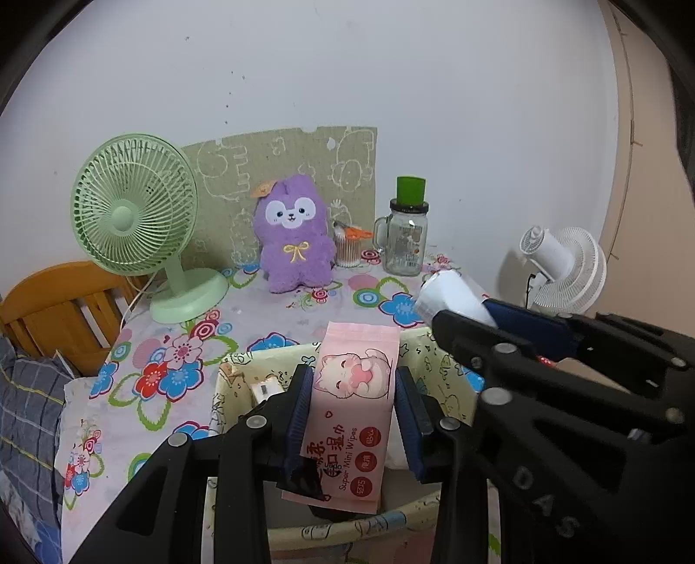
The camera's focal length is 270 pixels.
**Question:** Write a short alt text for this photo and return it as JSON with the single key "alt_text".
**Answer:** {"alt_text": "A black gripper holds a pink packet over a fabric-lined box on a flowery tabletop."}

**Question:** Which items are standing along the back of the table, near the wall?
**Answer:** A purple plush toy, a small container and a glass jar mug

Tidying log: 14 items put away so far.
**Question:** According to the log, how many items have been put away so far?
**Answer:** 14 items

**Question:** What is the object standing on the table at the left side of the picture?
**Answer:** It is a light green electric fan.

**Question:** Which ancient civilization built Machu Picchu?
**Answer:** Machu Picchu was built by the Inca.

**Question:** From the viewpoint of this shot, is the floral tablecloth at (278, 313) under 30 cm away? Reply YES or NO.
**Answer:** NO.

